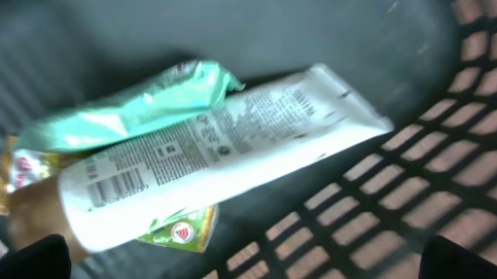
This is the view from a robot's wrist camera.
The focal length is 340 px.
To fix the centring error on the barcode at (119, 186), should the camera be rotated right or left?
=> Left.
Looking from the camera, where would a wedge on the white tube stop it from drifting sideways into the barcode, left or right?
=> Left.
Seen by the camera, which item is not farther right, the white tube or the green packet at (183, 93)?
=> The green packet.
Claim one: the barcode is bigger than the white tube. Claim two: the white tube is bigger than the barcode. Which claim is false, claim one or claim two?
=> Claim one.
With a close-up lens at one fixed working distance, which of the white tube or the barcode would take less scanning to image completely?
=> The barcode.
